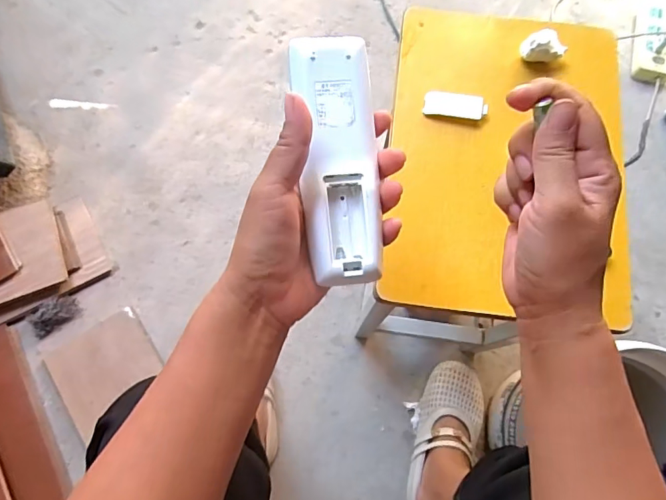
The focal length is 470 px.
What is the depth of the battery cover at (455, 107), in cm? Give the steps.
Opposite edges: (423, 102), (488, 109)
True size across the line of sight ≈ 6.5 cm
Size in pixels = √((488 - 423)² + (109 - 102)²) = 65 px
Depth = focal length × true size / size in pixels = 470 × 6.5 / 65 = 47.0 cm
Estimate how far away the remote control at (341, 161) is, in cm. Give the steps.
Opposite edges: (325, 37), (351, 284)
True size across the line of sight ≈ 15.7 cm
Size in pixels = √((351 - 325)² + (284 - 37)²) = 248 px
Depth = focal length × true size / size in pixels = 470 × 15.7 / 248 = 29.8 cm
